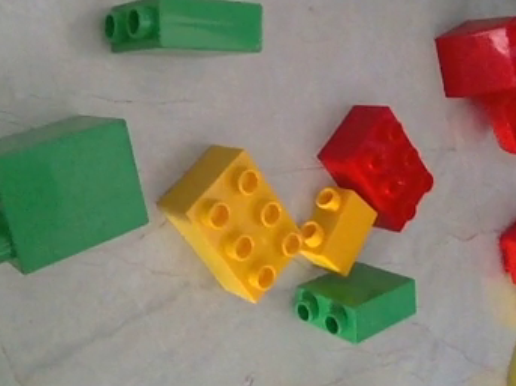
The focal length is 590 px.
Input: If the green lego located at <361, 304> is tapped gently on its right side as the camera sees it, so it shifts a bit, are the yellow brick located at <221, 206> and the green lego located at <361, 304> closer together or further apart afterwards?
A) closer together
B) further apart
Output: A
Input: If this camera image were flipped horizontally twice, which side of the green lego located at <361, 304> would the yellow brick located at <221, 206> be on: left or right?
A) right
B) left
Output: B
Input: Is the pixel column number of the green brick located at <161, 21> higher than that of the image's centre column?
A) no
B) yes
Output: A
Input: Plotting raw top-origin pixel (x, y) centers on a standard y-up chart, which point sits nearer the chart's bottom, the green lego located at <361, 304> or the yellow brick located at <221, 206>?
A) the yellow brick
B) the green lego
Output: A
